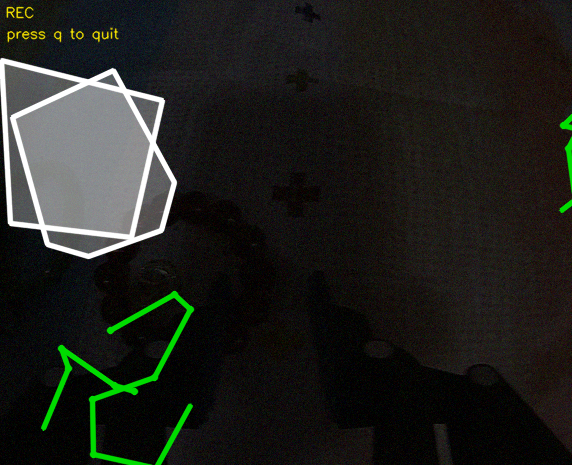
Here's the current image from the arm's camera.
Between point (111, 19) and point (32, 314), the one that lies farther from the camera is point (111, 19).
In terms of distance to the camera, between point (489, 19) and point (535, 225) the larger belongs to point (489, 19).
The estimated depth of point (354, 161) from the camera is 14.7 cm.
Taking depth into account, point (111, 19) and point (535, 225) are 28.7 cm apart.
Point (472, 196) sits 14.3 cm from the camera.
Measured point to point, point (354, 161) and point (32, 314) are 16.4 cm apart.
